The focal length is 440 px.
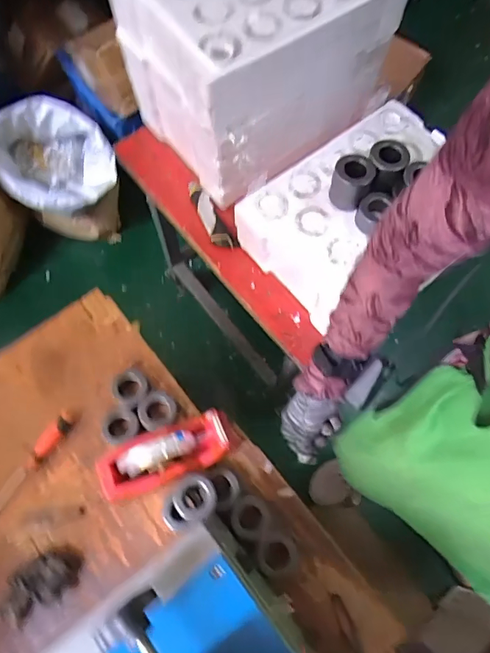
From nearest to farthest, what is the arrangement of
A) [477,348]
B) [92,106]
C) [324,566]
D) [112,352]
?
[477,348] → [324,566] → [112,352] → [92,106]

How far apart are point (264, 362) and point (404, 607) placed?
0.731 m

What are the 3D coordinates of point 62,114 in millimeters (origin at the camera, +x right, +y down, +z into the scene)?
(-527, -612, 1283)

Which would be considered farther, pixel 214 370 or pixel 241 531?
pixel 214 370

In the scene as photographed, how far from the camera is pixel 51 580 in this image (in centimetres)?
62.5

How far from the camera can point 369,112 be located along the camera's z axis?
0.784 metres

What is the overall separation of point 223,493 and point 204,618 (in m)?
0.190

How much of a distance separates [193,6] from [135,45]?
11.9cm

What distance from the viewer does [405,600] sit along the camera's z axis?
1163 mm

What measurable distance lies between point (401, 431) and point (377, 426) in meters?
0.043

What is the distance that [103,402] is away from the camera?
0.768 meters

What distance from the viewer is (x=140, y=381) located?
73.5 cm

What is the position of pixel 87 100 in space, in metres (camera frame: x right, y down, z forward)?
(-0.460, -0.660, 1.298)

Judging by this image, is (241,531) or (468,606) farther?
(468,606)

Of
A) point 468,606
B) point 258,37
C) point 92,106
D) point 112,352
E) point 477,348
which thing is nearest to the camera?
point 477,348

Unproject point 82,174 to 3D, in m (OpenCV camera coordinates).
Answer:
(-0.505, -0.471, 1.380)

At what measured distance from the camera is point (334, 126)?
798 mm

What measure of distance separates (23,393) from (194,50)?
605 millimetres

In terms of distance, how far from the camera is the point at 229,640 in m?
0.476

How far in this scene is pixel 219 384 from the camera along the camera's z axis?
1.381 meters

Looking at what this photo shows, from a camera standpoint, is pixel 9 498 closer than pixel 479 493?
No

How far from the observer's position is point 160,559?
513 mm

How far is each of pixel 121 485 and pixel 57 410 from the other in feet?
0.784
